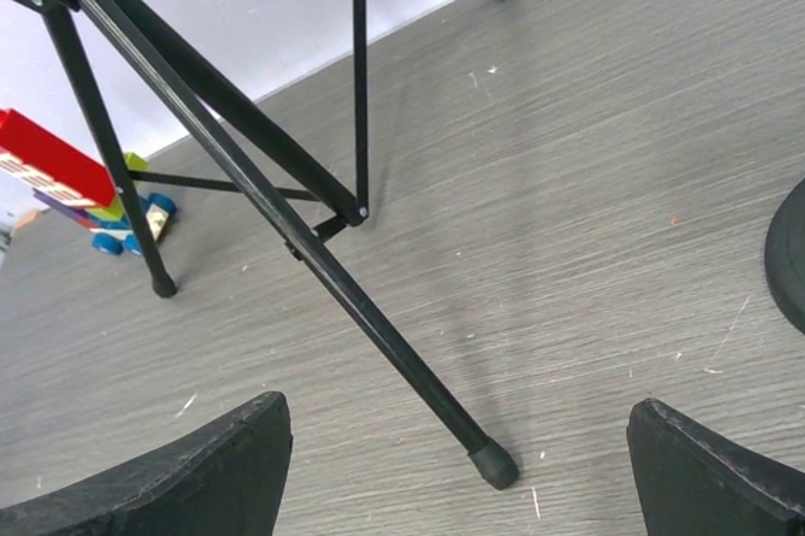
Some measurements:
How much further along its pointing direction must the tool tip go to reach the level of the tripod legs located at (401, 362)? -> 0.103 m.
Tell me the sideways distance I'd have to cover to line up with the tripod legs located at (401, 362). -> Left 0.030 m.
